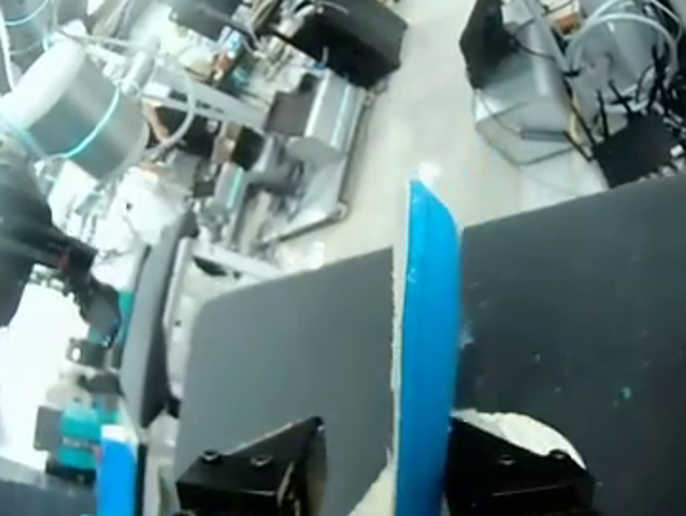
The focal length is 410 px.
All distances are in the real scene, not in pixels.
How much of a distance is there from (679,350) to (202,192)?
11.613 ft

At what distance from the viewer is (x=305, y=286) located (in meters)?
0.36

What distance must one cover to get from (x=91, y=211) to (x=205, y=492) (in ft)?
8.18

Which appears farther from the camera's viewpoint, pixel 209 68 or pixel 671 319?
pixel 209 68

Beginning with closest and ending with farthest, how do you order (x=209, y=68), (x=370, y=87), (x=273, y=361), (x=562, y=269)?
(x=562, y=269) < (x=273, y=361) < (x=370, y=87) < (x=209, y=68)

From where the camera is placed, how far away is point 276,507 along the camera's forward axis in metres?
0.07

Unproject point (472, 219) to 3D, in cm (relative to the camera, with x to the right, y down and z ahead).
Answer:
(40.0, -12.2, 121.3)

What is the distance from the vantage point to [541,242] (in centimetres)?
17.5

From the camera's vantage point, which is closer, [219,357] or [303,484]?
[303,484]

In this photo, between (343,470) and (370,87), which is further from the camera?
(370,87)

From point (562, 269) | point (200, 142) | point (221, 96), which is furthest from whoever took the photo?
point (200, 142)

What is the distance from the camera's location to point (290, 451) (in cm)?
9.3

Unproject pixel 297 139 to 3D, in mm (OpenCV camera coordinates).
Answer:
(-220, -563, 1860)

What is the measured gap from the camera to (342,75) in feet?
6.82

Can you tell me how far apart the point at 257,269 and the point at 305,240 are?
743 millimetres

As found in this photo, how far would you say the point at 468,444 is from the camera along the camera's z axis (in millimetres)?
91

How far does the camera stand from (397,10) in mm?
2334

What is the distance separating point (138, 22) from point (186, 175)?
3779 mm

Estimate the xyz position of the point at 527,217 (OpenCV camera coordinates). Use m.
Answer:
(0.091, -0.021, 0.186)

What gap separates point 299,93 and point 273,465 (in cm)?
206.3

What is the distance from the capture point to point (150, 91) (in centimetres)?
182.7

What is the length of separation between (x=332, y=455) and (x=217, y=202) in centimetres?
310.9

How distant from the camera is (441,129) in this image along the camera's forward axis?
4.955 ft
